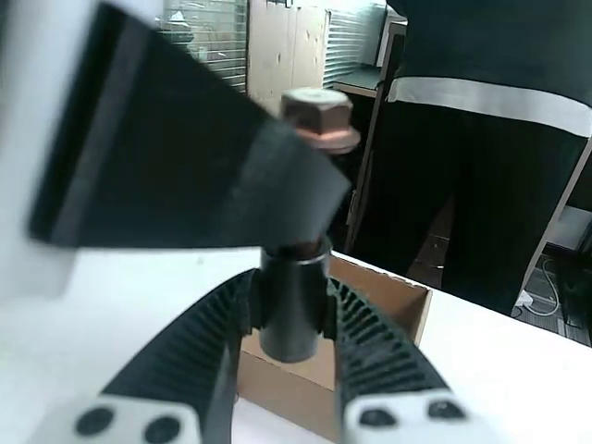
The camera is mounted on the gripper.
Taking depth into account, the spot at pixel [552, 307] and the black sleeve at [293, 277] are 1984 mm apart.
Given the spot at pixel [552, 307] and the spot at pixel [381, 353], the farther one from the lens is the spot at pixel [552, 307].
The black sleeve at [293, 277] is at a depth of 125 mm.
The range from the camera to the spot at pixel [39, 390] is 312 mm.
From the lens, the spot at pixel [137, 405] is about 77 mm away.
